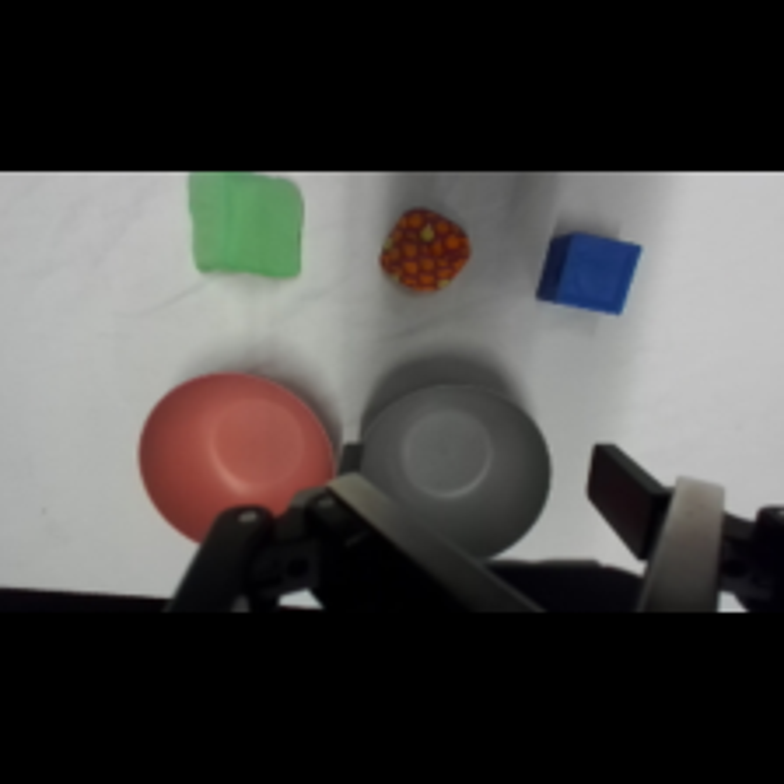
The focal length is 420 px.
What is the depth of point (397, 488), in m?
0.427
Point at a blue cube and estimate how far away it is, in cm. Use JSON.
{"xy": [589, 274], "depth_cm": 33.6}
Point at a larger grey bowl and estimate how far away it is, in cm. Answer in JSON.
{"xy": [456, 456], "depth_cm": 42.6}
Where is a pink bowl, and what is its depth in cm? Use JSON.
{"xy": [232, 453], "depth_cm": 42.9}
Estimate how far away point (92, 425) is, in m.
0.428
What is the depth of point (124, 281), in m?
0.392
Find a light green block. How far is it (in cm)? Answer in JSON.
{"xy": [246, 222], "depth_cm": 33.8}
